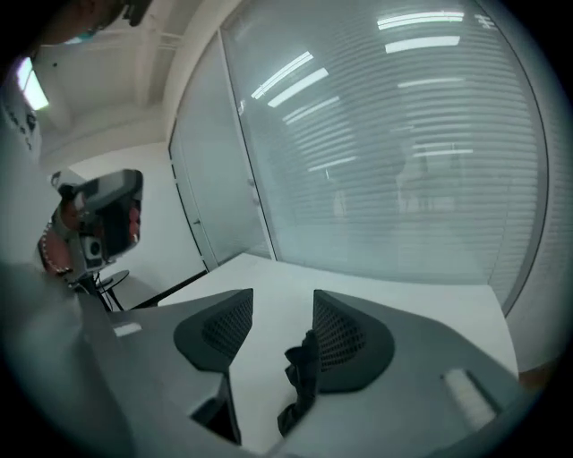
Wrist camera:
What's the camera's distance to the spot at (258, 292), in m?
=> approximately 0.450m
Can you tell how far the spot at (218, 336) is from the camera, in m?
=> approximately 0.055m
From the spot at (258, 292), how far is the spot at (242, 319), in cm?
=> approximately 41.4cm
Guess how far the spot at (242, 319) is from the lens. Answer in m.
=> approximately 0.079m
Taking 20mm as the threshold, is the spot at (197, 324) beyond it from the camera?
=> yes
